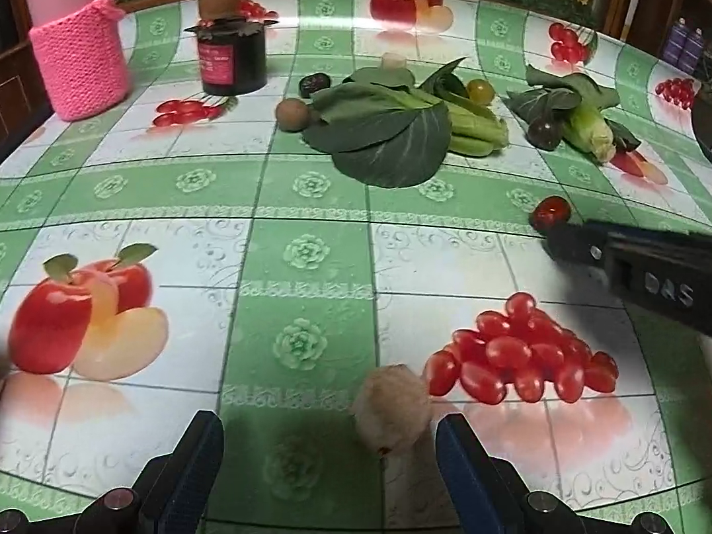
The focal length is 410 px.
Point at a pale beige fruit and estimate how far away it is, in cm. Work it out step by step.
Position in the image: (391, 410)
Edge pixels: (380, 366), (404, 452)
Size in the image = √((404 − 380)² + (452 − 366)²) = 89 px
Actual size ≈ 2.9 cm
Depth = focal length × actual size ÷ size in the image = 410 × 2.9 ÷ 89 = 13.4 cm
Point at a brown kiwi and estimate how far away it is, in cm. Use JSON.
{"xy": [292, 114], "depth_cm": 23.8}
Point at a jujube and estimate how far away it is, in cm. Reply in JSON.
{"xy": [550, 213], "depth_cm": 19.1}
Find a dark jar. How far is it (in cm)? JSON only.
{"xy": [232, 54], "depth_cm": 26.0}
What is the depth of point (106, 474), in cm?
12.4
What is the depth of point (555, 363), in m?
0.155
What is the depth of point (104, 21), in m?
0.225
